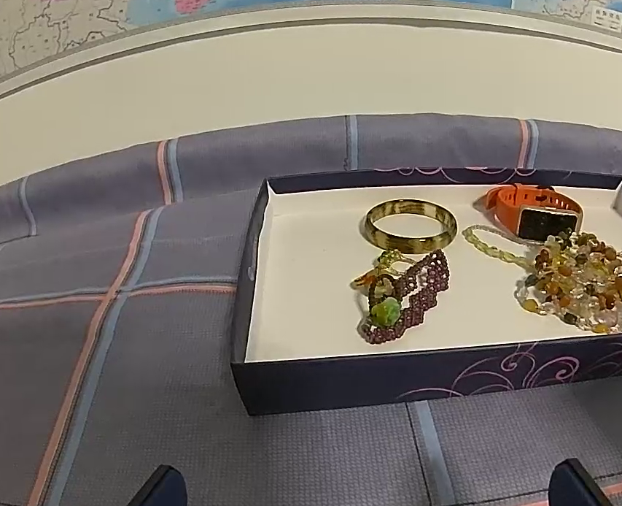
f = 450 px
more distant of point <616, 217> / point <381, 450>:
Point <616, 217>.
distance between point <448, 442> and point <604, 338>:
8.4 centimeters.
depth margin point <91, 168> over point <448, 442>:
24.1 centimeters.
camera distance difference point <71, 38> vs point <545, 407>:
18.2 centimeters.
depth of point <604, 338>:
16.1 centimeters.
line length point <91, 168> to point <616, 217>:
48.0 centimeters.
